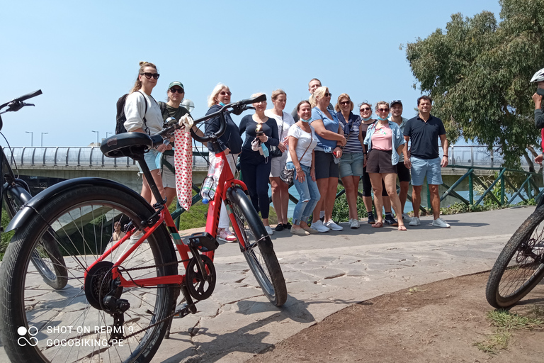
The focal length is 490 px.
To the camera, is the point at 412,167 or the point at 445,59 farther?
the point at 445,59

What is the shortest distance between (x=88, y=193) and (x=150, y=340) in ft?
2.72

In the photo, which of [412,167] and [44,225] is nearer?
[44,225]

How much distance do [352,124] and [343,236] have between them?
6.28ft

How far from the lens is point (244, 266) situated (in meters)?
4.66

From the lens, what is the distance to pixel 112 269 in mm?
2283

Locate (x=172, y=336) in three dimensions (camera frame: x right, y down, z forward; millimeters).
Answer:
(-588, 915, 2902)

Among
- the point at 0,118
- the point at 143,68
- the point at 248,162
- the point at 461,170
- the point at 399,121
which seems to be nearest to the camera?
the point at 0,118

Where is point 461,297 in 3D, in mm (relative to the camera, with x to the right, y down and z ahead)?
(1368, 836, 3547)

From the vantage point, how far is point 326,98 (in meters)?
7.16

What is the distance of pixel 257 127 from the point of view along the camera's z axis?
5.89m

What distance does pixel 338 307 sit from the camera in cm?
336

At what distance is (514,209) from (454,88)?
462 inches

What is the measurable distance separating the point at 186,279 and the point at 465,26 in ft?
80.5

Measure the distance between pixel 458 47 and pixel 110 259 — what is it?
2351cm

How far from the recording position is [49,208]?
6.70ft

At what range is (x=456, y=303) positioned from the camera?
3.41 metres

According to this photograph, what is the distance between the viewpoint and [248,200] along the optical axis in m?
3.16

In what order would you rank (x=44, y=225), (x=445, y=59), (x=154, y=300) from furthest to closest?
1. (x=445, y=59)
2. (x=154, y=300)
3. (x=44, y=225)

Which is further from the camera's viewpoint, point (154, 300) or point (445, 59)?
point (445, 59)

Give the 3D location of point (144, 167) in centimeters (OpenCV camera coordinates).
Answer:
(-68, -7, 262)

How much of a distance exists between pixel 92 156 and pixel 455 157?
25.5 m

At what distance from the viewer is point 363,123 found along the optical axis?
320 inches
